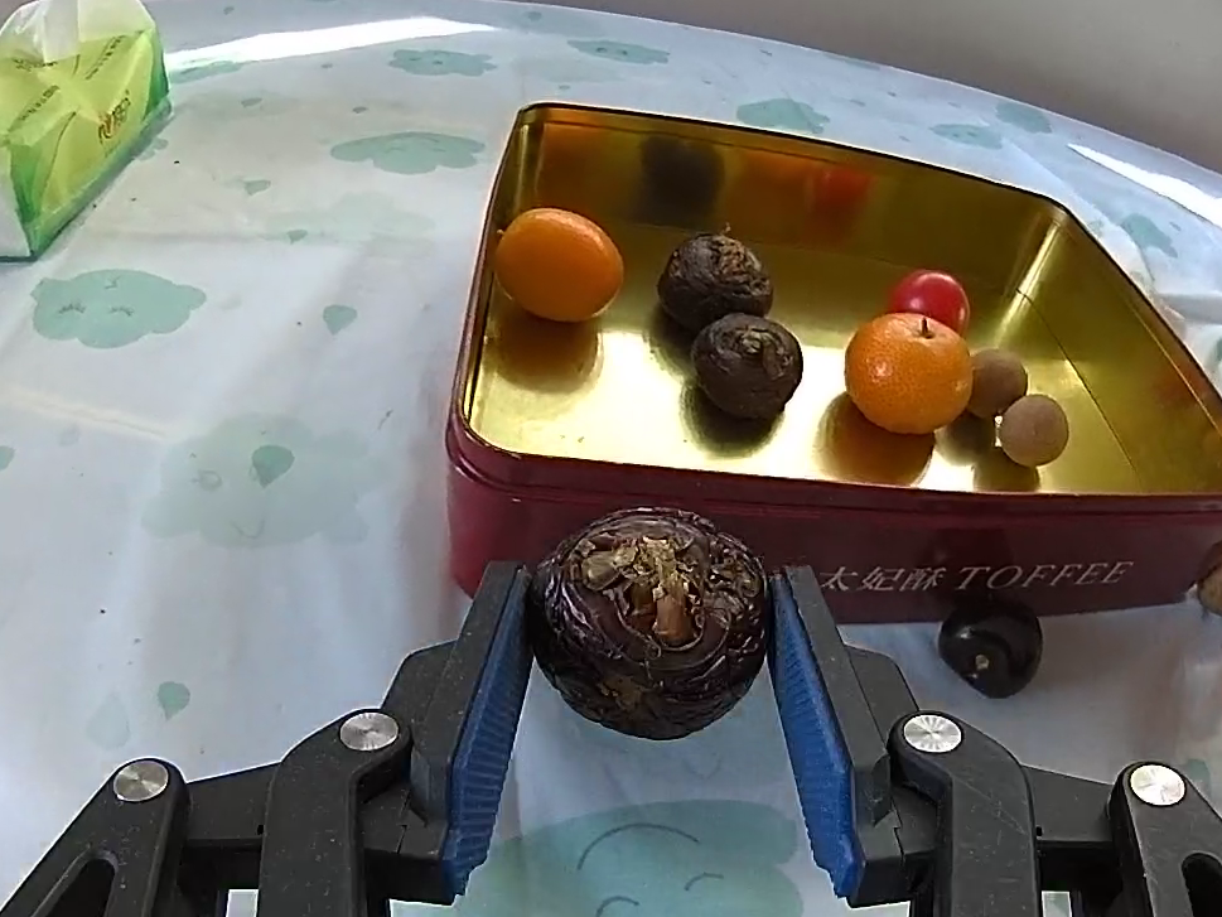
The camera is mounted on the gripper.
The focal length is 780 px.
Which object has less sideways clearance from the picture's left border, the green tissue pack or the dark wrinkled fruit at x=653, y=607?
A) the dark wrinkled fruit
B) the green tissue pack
B) the green tissue pack
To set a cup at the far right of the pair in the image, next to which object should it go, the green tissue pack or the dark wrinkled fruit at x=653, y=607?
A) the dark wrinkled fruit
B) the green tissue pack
A) the dark wrinkled fruit
